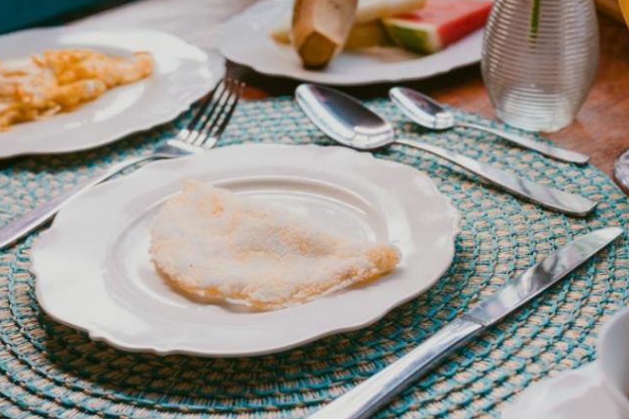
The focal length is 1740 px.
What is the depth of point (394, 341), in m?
0.770
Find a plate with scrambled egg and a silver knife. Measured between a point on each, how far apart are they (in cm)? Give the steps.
Plate with scrambled egg: pixel (245, 250), depth: about 80.7 cm
Silver knife: pixel (430, 353), depth: about 74.6 cm
Offset in the image plane: about 9.6 cm
Depth offset = 80.7 - 74.6 = 6.1 cm
Straight-line distance = sqrt(offset in the image plane^2 + depth offset^2) = sqrt(9.6^2 + 6.1^2) = 11.4 cm
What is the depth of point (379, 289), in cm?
77.9
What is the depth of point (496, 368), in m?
0.749
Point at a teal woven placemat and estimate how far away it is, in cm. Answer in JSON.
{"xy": [241, 402], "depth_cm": 73.0}
